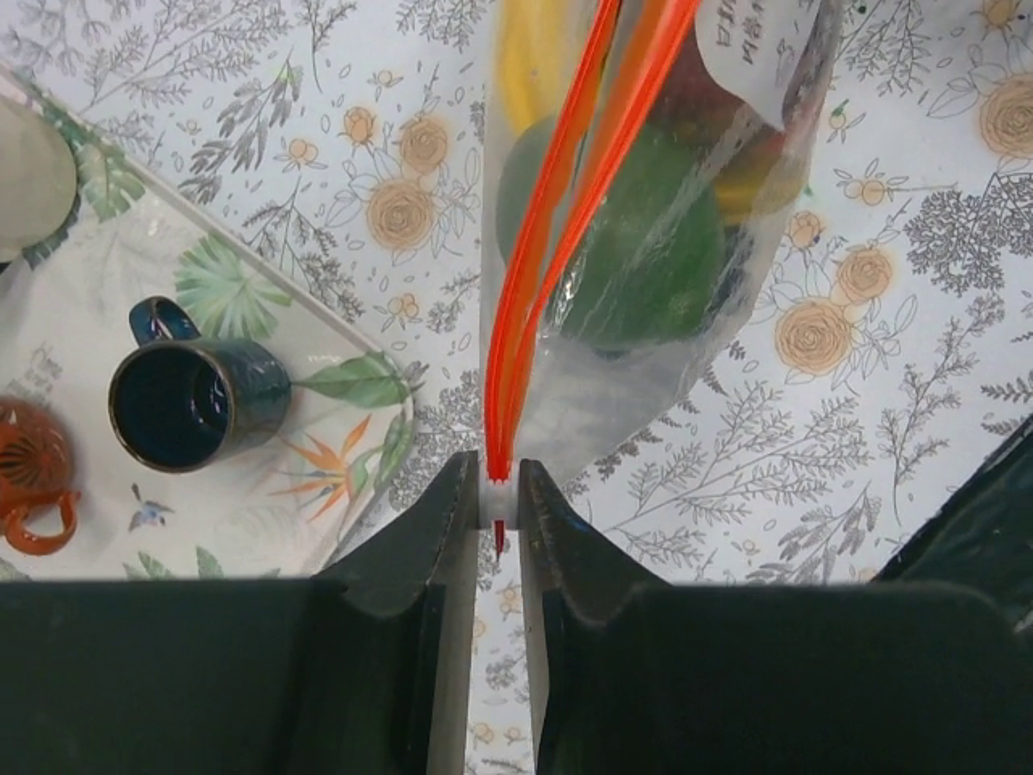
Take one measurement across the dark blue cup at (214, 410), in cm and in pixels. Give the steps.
True span ~ 8.1 cm
Edge pixels: (121, 364), (269, 438)
Span in pixels = sqrt((269 - 121)**2 + (438 - 364)**2) = 165 px
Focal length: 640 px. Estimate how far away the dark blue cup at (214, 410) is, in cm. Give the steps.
Depth = focal length * true span / span in pixels = 640 * 8.1 / 165 = 31.4 cm
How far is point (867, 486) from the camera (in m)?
0.34
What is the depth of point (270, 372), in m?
0.35
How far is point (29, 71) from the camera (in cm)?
37.9
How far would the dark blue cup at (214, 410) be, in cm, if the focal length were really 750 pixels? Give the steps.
Depth = focal length * true span / span in pixels = 750 * 8.1 / 165 = 36.8 cm
